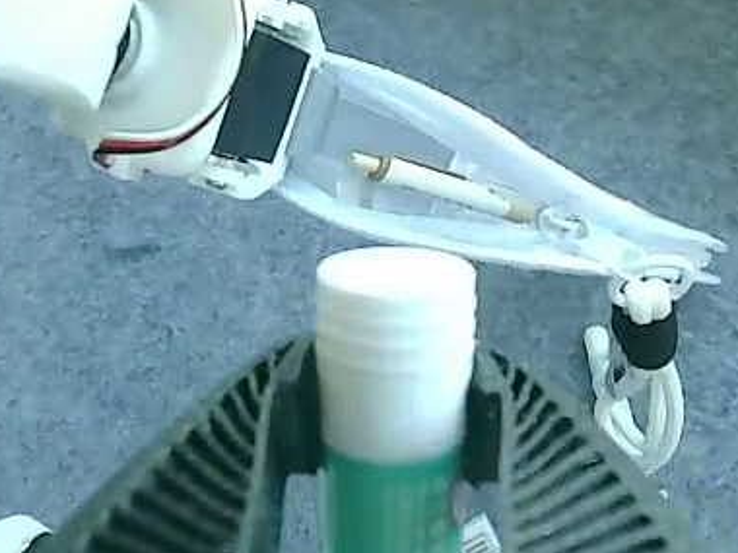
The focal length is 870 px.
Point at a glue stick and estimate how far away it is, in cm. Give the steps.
Location: (395, 328)
Edge pixels: (325, 455), (459, 455)
Span in the image = 459 - 325 = 134 px
True span ≈ 1.8 cm
Depth = focal length * true span / span in the image = 870 * 1.8 / 134 = 11.7 cm
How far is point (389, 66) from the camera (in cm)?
50.7
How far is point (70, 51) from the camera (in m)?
0.167
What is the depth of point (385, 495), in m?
0.116
